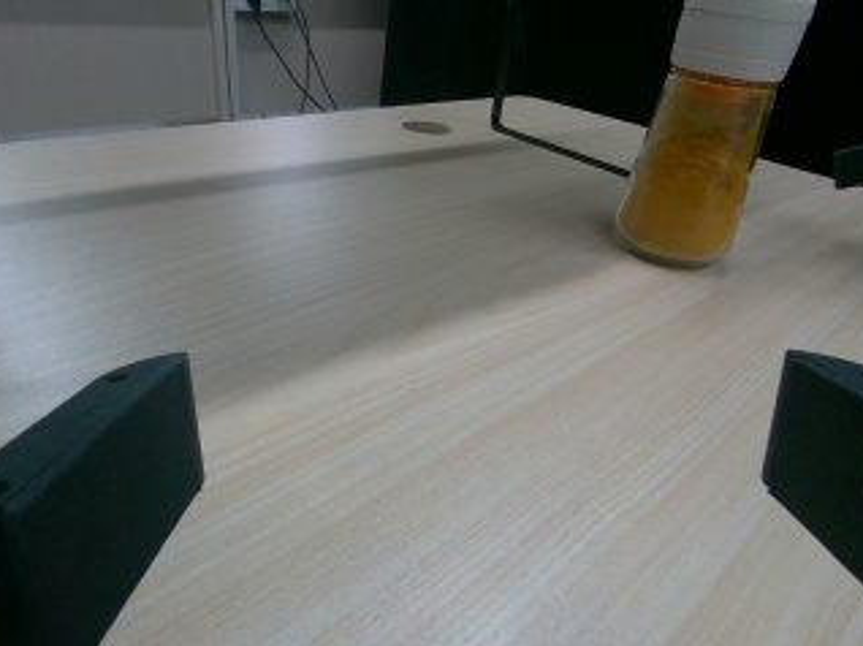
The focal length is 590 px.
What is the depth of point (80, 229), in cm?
37.5
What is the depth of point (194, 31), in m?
1.515
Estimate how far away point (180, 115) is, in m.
1.587
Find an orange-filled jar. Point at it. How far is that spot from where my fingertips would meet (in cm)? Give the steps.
Where the fingertips would meet: at (485, 359), depth ≈ 11.2 cm
Orange-filled jar: at (742, 33), depth ≈ 34.1 cm
Forward = object depth - fingertip depth = 34.1 - 11.2 = 22.9 cm
Right of the fingertips ≈ 17.3 cm
Down from the fingertips ≈ -17.7 cm
Distance = √(forward² + right² + down²) = √(22.9² + 17.3² + (-17.7)²) = 33.7 cm
